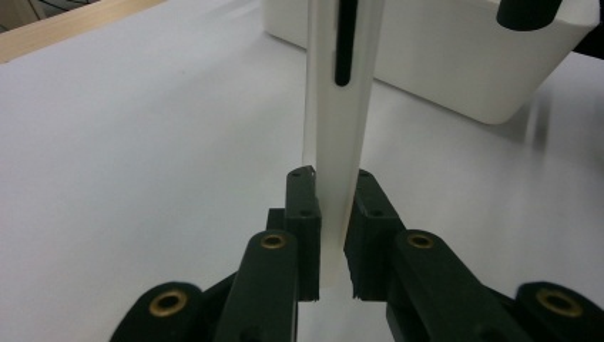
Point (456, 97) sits twenty-six centimetres from the camera.
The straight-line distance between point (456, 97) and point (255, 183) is nineteen centimetres.
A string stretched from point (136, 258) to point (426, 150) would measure twenty-two centimetres.
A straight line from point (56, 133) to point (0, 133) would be four centimetres long.
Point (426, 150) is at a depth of twenty-five centimetres.
